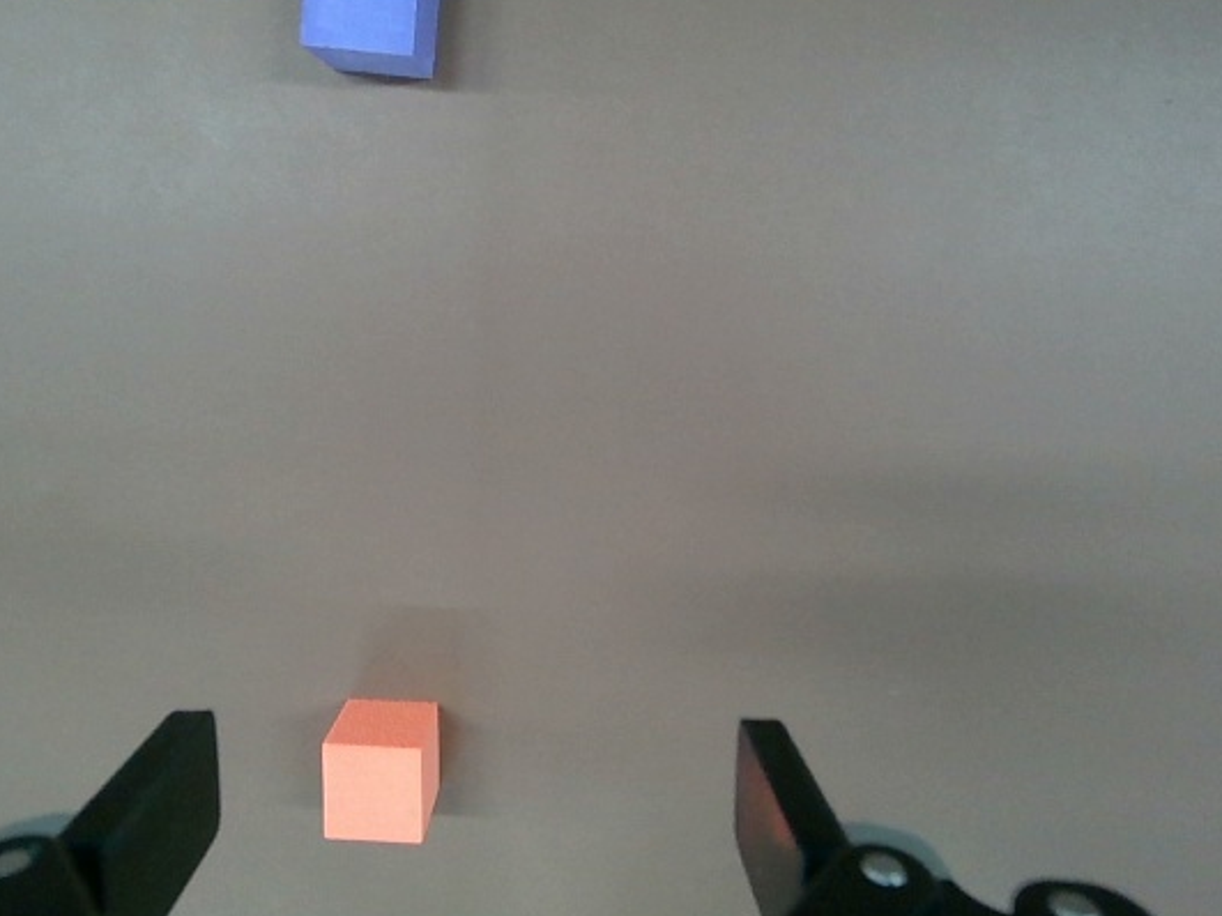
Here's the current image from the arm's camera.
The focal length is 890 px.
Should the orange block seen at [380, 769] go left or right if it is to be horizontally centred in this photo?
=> right
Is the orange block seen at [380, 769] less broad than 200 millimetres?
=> yes
